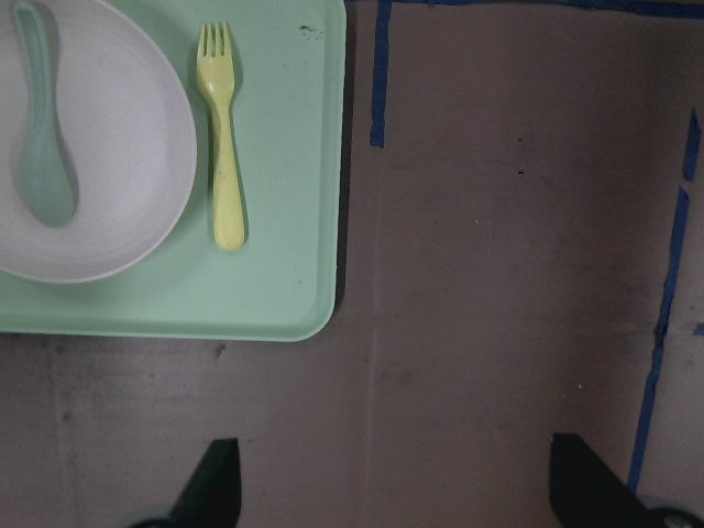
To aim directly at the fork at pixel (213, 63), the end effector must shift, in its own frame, up.
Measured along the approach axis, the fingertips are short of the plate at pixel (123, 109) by 21.4 centimeters.
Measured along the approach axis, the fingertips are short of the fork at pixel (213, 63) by 20.5 centimeters.
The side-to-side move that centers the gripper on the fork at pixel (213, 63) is 10.9 centimeters to the left.
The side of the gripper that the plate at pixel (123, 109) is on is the left.
